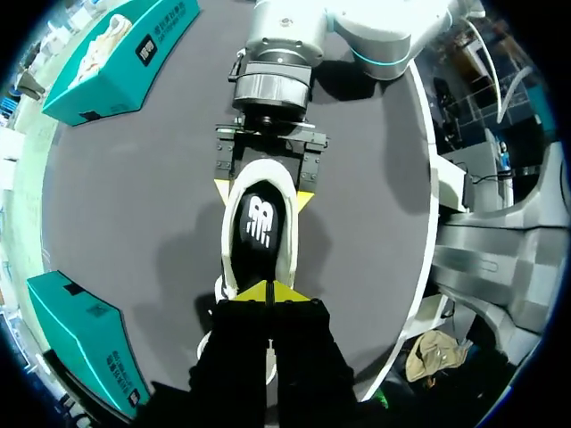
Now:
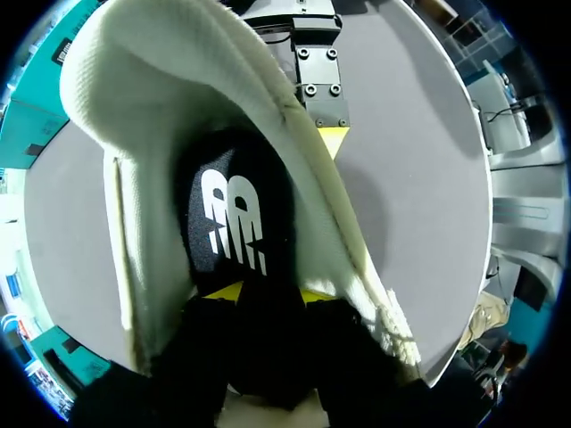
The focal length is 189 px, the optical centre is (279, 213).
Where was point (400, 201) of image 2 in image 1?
[341, 229]
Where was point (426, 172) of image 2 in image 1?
[364, 217]
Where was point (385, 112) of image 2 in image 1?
[347, 179]
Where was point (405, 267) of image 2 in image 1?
[339, 267]
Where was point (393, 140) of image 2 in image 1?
[346, 196]
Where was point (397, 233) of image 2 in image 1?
[336, 245]
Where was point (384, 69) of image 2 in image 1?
[358, 150]
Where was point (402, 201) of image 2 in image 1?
[342, 230]
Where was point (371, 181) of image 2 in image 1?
[326, 215]
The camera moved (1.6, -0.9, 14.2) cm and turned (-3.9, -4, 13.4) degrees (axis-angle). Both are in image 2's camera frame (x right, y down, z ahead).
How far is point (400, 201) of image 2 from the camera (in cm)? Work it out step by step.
In image 1: (341, 229)
Lens distortion: too large to triangulate
Estimated depth ≈ 13.6 cm
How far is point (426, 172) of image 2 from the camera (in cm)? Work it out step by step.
In image 1: (364, 217)
Lens distortion: too large to triangulate
Estimated depth ≈ 13.6 cm
